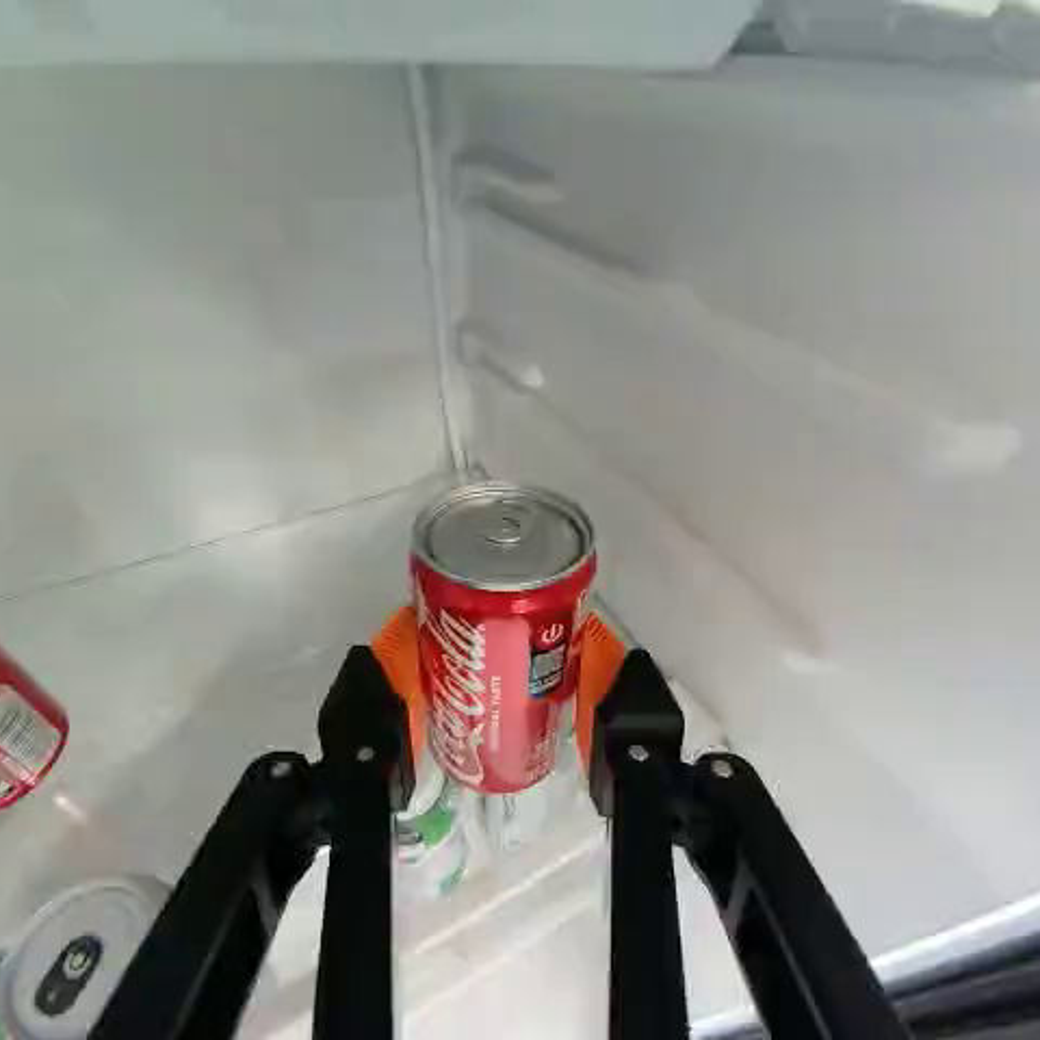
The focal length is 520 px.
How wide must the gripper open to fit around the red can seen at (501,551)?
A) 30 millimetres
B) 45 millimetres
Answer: B
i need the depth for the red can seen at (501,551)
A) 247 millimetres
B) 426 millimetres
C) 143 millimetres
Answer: C
